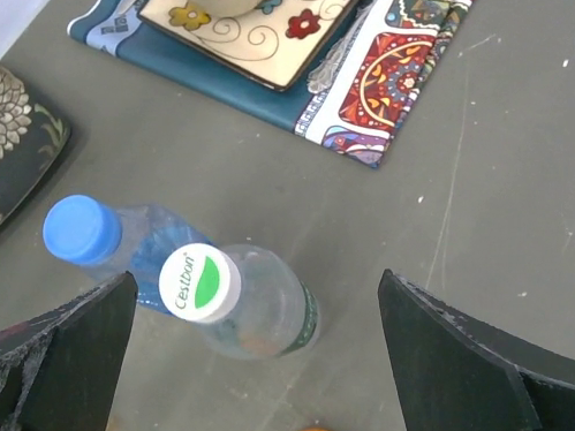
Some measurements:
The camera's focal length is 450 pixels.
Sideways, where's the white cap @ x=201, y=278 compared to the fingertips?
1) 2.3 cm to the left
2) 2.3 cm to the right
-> 1
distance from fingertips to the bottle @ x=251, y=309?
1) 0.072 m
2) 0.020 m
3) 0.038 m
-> 1
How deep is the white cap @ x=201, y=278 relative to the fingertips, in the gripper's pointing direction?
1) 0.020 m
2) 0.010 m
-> 1
